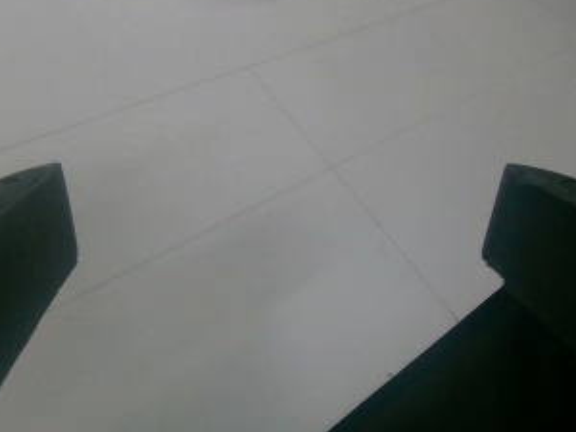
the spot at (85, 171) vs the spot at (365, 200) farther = the spot at (365, 200)
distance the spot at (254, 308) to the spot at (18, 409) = 105 mm
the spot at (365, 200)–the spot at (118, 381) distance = 160 mm
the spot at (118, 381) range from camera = 168 mm
